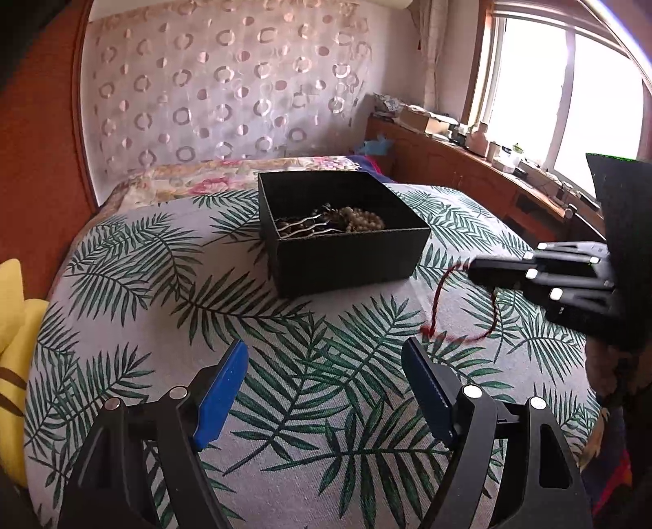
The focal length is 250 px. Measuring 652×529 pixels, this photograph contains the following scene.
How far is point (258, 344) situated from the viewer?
6.46 inches

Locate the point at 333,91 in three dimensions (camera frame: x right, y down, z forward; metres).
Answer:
(0.064, -1.549, 1.668)

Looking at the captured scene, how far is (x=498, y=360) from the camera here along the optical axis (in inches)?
6.67

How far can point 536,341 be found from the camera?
18.6 centimetres

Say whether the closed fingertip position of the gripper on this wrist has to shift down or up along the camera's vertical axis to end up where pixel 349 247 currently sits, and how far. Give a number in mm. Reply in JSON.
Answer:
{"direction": "up", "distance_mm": 56}

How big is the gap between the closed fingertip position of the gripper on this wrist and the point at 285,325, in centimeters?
5.7

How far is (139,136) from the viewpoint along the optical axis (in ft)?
4.304

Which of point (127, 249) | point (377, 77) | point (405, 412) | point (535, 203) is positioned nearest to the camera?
point (405, 412)

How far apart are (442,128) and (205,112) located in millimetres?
1794

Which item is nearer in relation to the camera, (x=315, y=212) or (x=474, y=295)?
(x=474, y=295)

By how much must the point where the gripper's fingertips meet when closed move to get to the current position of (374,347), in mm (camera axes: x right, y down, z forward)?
(36, 16, 43)

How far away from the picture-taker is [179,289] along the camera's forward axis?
0.620 feet

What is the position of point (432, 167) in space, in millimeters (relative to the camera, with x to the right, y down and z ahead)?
(732, -755, 1494)

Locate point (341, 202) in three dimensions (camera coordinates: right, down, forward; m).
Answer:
(0.019, -0.088, 0.287)

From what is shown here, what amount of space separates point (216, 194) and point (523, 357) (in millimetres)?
418

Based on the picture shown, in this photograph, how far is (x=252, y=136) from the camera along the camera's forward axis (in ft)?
5.725

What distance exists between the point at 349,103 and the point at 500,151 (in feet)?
4.291

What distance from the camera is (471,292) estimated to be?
9.03 inches

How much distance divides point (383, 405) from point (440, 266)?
17.0cm

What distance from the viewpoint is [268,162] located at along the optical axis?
4.160ft

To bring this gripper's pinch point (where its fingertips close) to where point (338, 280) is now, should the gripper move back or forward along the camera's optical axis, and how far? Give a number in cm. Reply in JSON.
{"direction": "forward", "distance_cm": 7.1}

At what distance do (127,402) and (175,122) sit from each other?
2.069m

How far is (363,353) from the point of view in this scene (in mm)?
169

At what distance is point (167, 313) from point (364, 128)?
2.365 metres

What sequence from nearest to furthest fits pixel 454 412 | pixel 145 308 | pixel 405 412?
1. pixel 454 412
2. pixel 405 412
3. pixel 145 308

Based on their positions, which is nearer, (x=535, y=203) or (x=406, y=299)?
(x=406, y=299)

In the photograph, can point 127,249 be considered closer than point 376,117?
Yes
